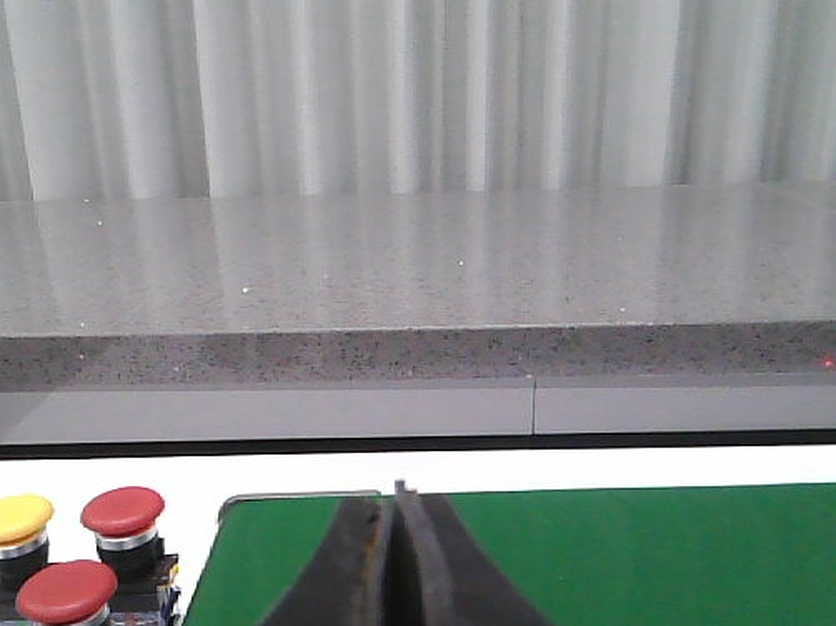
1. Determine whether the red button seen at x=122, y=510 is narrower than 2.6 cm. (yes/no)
No
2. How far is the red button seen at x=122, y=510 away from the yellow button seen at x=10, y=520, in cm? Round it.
Roughly 5 cm
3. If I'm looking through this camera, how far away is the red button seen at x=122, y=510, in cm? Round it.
Roughly 39 cm
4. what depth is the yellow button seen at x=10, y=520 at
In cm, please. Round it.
Roughly 38 cm
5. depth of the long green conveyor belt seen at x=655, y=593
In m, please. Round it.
Roughly 0.33 m
